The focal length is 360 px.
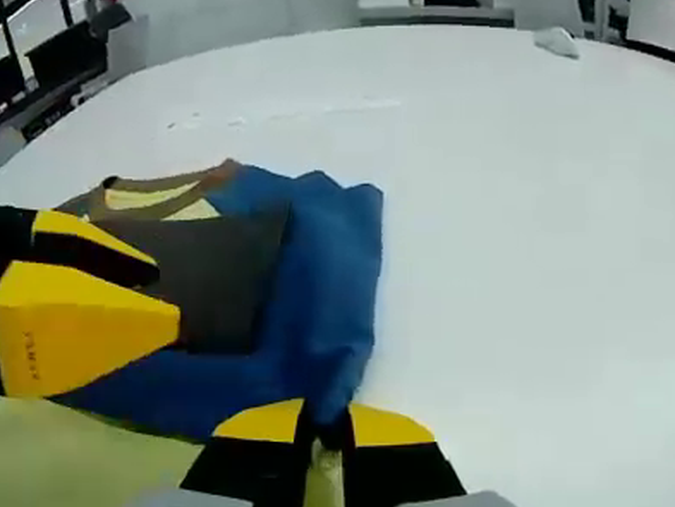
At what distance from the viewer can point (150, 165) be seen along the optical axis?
0.307 metres

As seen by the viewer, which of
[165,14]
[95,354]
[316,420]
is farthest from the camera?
[165,14]

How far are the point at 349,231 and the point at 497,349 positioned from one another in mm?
93

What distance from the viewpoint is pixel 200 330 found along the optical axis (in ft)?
0.499

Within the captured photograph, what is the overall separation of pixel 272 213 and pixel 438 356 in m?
0.122

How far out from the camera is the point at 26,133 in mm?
1386

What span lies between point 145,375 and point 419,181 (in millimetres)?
193

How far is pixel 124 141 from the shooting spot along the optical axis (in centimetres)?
37.9

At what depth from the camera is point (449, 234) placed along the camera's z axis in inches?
7.45

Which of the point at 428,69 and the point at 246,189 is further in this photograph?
the point at 428,69

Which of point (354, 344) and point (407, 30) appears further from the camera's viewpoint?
point (407, 30)

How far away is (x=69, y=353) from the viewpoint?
2.41 inches

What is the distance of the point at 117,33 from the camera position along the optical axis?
1.632 meters

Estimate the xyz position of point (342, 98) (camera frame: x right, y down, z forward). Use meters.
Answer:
(0.007, -0.165, 0.363)

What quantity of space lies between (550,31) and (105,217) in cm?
79.7

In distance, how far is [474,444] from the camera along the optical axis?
108 millimetres

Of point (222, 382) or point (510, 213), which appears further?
point (510, 213)

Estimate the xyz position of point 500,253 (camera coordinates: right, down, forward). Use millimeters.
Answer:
(84, 1, 174)

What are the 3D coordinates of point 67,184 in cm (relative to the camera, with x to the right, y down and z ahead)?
(-29.6, -7.4, 31.4)

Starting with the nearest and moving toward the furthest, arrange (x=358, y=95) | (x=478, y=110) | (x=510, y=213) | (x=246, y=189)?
(x=510, y=213) → (x=246, y=189) → (x=478, y=110) → (x=358, y=95)

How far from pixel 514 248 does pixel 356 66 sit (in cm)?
40.3

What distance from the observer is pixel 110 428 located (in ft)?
0.391

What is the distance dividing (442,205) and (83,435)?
0.734ft
